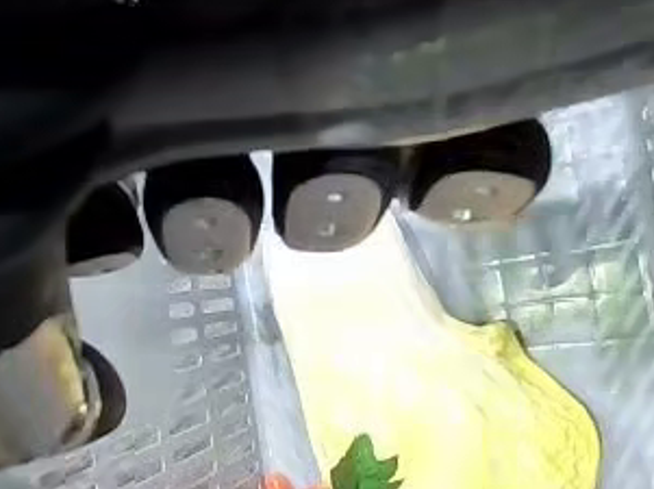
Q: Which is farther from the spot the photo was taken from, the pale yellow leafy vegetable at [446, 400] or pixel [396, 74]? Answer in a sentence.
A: Of the pale yellow leafy vegetable at [446, 400] and pixel [396, 74], the more remote from the camera is the pale yellow leafy vegetable at [446, 400].
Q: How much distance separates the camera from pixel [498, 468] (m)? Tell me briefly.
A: Pixel [498, 468] is at a depth of 0.314 m.
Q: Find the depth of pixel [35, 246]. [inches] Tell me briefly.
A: The z-distance from the camera to pixel [35, 246] is 2.4 in.
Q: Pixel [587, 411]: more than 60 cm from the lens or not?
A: no
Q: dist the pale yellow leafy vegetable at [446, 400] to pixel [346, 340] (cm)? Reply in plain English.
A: Straight-line distance, the pale yellow leafy vegetable at [446, 400] to pixel [346, 340]: 5.6 cm.
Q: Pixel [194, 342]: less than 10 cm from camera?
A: no
